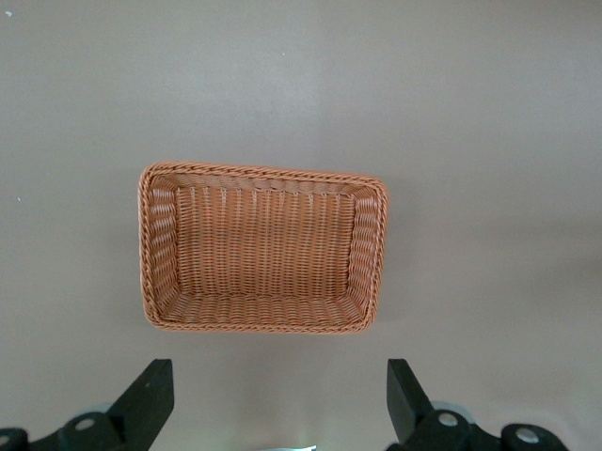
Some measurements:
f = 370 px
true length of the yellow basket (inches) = 13.4
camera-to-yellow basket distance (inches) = 22.5
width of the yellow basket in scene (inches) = 9.4
